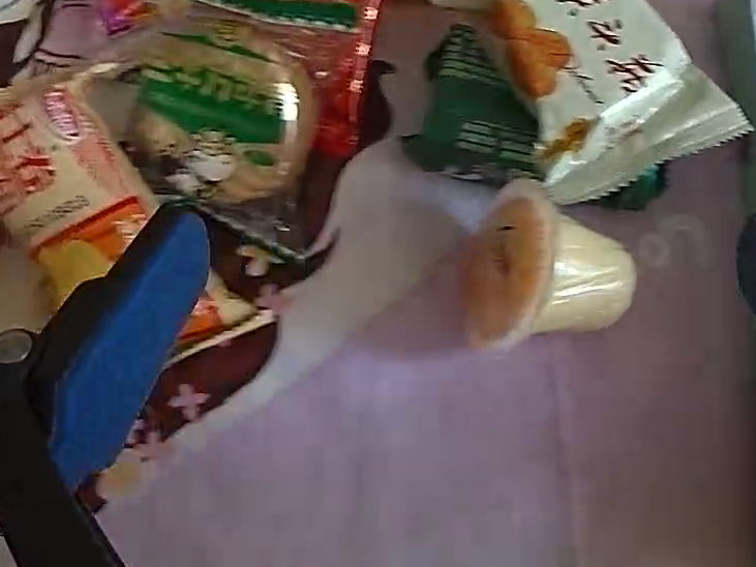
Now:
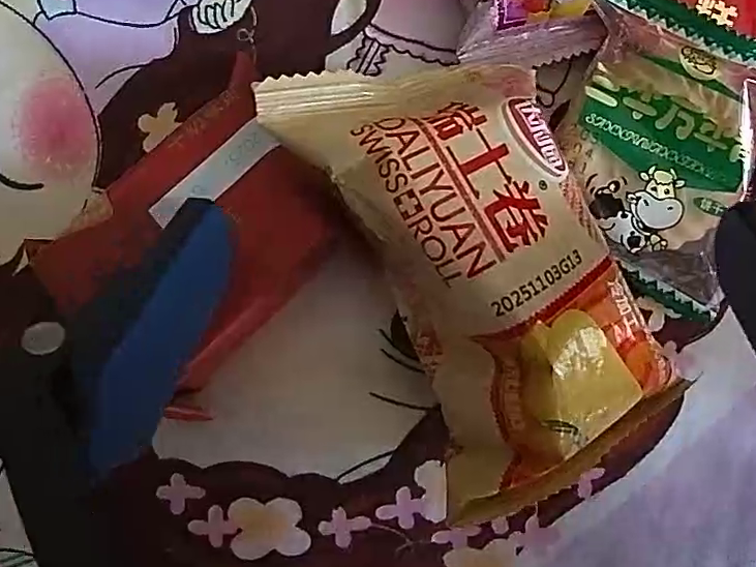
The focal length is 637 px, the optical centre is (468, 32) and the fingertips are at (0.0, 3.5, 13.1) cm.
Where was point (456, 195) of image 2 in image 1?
out of view
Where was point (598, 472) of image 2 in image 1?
[202, 397]
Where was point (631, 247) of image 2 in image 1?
[200, 199]
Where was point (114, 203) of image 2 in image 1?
out of view
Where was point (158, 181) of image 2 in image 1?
out of view
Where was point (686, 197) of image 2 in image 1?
[238, 151]
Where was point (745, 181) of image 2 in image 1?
[289, 132]
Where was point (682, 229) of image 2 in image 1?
[241, 180]
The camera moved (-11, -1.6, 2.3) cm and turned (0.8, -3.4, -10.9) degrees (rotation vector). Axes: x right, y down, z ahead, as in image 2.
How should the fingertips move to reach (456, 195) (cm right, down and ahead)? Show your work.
Same point in image 1: out of view, so can't triangulate
Estimated depth ≈ 10.7 cm
Right of the camera = (x - centre x) × depth / focal length = (456 - 468) × 10.7 / 637 = -0.2 cm
Down from the camera = (y - centre y) × depth / focal length = (195 - 32) × 10.7 / 637 = 2.7 cm
From the fingertips = (right, down, depth) - fingertips = (-0.2, 2.7, 10.7) - (0.0, 3.5, 13.1) = (-0.2, -0.8, -2.4) cm
If I closed now, would that point be between the fingertips? maybe
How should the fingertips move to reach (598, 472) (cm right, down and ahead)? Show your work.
Same point in image 1: (202, 397)
Lens distortion: too large to triangulate
Estimated depth ≈ 11.9 cm
Right of the camera ≈ 3.0 cm
Down from the camera ≈ 10.1 cm
From the fingertips = (right, down, depth) - fingertips = (3.0, 10.1, 11.9) - (0.0, 3.5, 13.1) = (3.0, 6.6, -1.2) cm
If I closed now, would that point be between the fingertips? no
